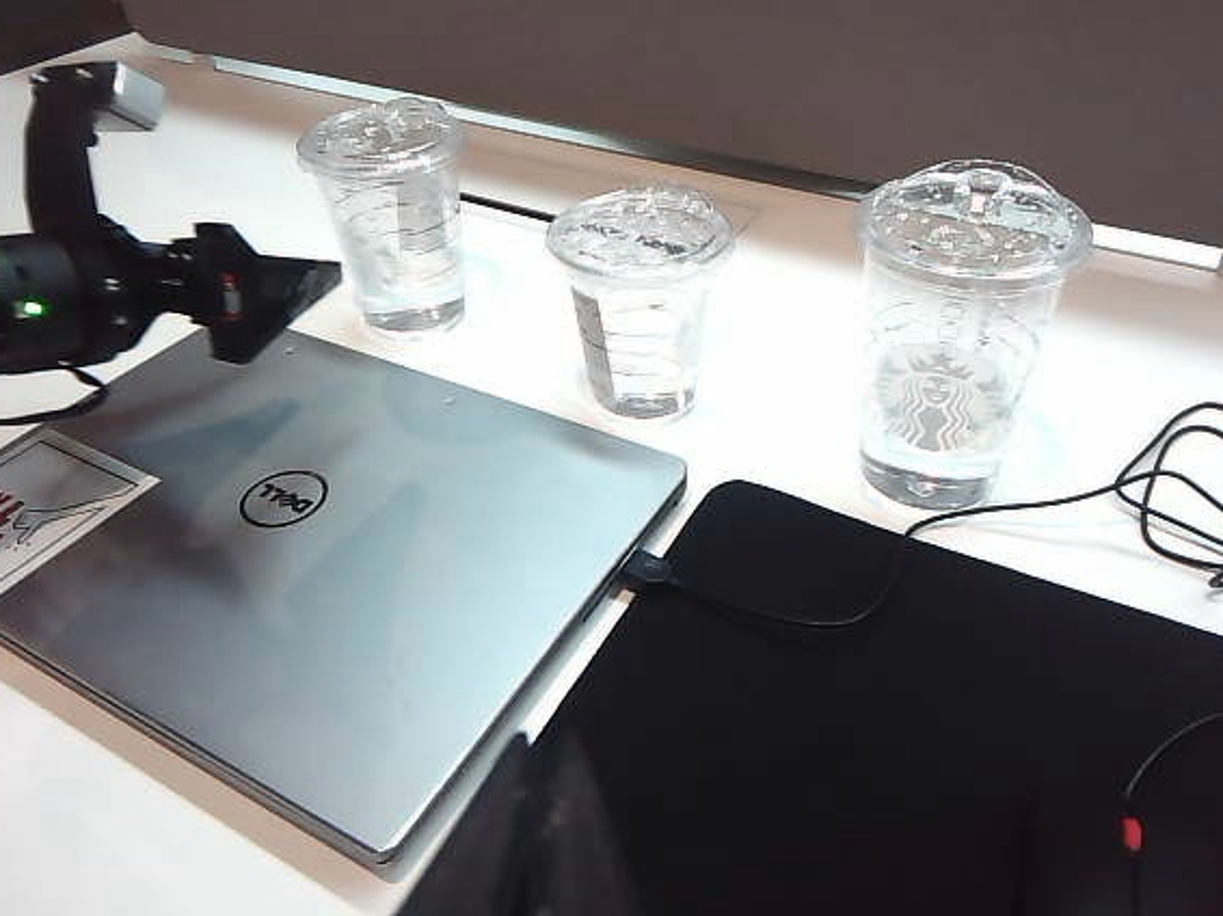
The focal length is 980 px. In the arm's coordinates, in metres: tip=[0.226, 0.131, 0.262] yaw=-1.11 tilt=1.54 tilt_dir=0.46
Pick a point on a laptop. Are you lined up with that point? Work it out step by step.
Laptop: pixel (310, 558)
Where the gripper would land if lowered straight down: below the image
Offset right in the image ≈ -0.144 m
Offset up in the image ≈ 0.265 m
Image right, in the arm's axes = (cos(yaw), sin(yaw)) = (cos(-1.11), sin(-1.11)) = (0.445, -0.896)
Image up, in the arm's axes = (-sin(yaw), cos(yaw)) = (0.896, 0.445)
Move = offset right × image right + offset up × image up = -0.144 × (0.445, -0.896) + 0.265 × (0.896, 0.445) = (0.173, 0.247) m
New position = tip + move = (0.226, 0.131) + (0.173, 0.247) = (0.399, 0.378) m
Distance to move = √(0.173² + 0.247²) = 0.302 m
Lined up (within 0.02 m)? 0.302 ≥ 0.02, so no
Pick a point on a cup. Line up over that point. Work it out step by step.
Cup: pixel (640, 251)
Where the gripper would land if lowered straight down: below the image
Offset right in the image ≈ 0.000 m
Offset up in the image ≈ 0.385 m
Image right, in the arm's axes = (cos(yaw), sin(yaw)) = (cos(-1.11), sin(-1.11)) = (0.445, -0.896)
Image up, in the arm's axes = (-sin(yaw), cos(yaw)) = (0.896, 0.445)
Move = offset right × image right + offset up × image up = 0.000 × (0.445, -0.896) + 0.385 × (0.896, 0.445) = (0.345, 0.171) m
New position = tip + move = (0.226, 0.131) + (0.345, 0.171) = (0.571, 0.302) m
Distance to move = √(0.345² + 0.171²) = 0.385 m
Lined up before the move (within 0.02 m)? 0.385 ≥ 0.02, so no
